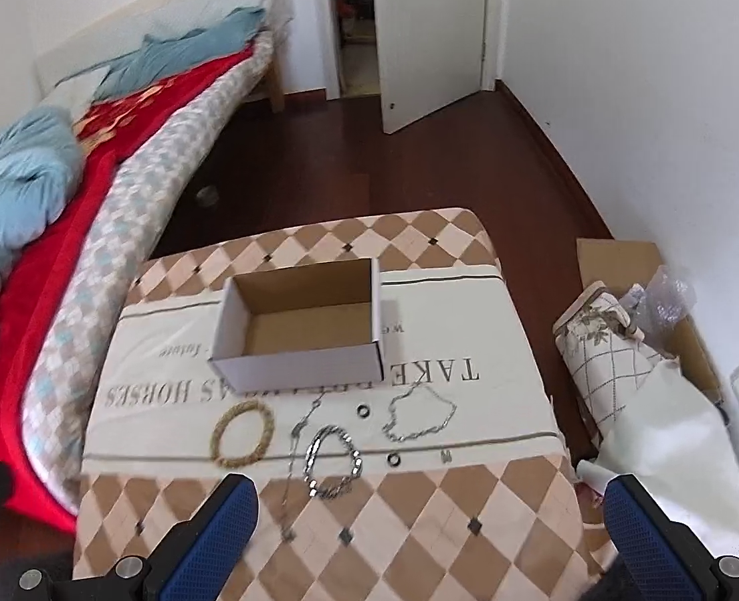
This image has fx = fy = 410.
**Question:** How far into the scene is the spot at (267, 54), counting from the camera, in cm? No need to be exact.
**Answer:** 160 centimeters

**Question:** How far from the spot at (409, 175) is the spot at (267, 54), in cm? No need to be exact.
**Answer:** 90 centimeters

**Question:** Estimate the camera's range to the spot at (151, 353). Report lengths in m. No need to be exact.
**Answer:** 0.52 meters

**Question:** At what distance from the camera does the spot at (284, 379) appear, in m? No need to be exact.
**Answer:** 0.44 meters

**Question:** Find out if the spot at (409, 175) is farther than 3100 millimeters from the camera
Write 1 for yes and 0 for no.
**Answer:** 0

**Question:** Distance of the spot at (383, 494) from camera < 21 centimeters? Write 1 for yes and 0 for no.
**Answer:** 0

